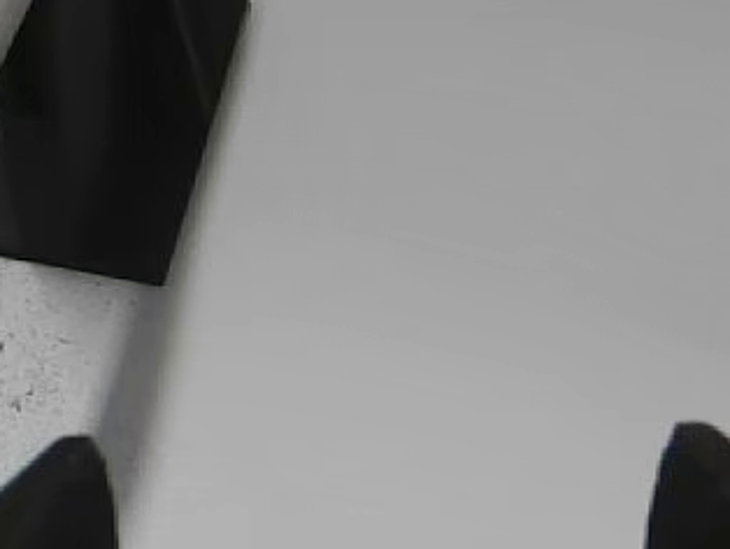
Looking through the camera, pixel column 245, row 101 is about 462 mm away.
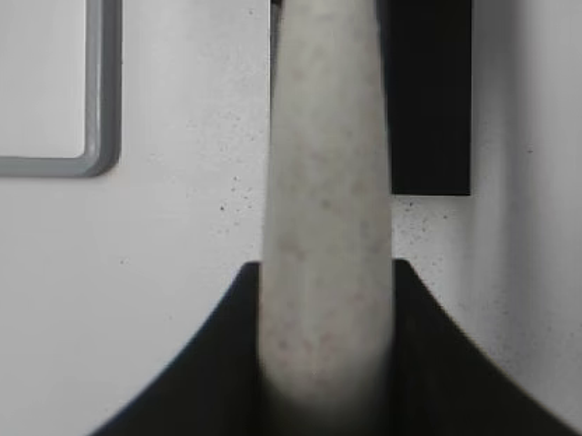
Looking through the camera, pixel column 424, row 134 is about 259 mm away.
